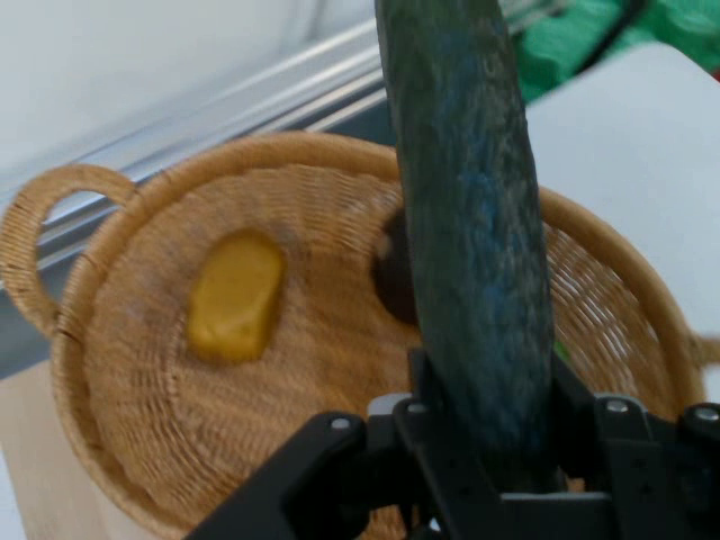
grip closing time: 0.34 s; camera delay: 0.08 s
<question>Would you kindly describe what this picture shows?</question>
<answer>A black gripper grasps a dark green, cucumber-like object above a round wicker basket that contains a yellow object and a dark rounded one, with a pale surface and metallic rails behind it.</answer>
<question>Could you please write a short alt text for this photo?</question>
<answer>A robotic gripper holds a long dark green cucumber over a woven basket.</answer>
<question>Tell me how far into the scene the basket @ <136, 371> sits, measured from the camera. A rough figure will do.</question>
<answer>about 42cm</answer>
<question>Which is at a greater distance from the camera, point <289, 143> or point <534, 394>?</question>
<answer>point <289, 143></answer>
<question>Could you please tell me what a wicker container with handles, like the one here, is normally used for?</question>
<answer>Holding and carrying items</answer>
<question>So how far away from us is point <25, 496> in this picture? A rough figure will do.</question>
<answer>about 41cm</answer>
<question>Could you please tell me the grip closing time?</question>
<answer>0.34 s</answer>
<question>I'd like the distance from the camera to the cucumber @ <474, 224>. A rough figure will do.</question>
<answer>about 14cm</answer>
